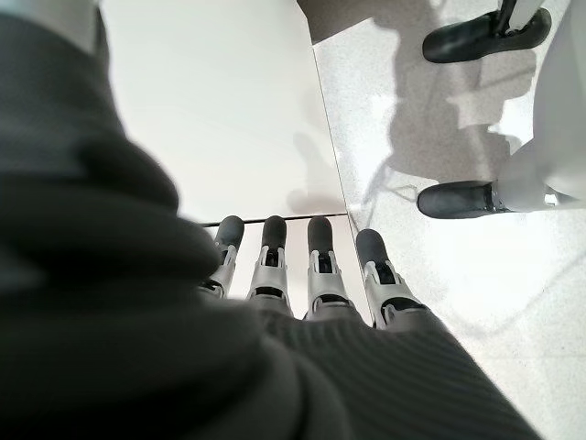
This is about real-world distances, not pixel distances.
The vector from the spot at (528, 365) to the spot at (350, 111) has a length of 559 millimeters.
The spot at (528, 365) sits 433 millimeters from the camera.
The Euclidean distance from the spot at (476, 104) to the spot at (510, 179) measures 240 millimeters.
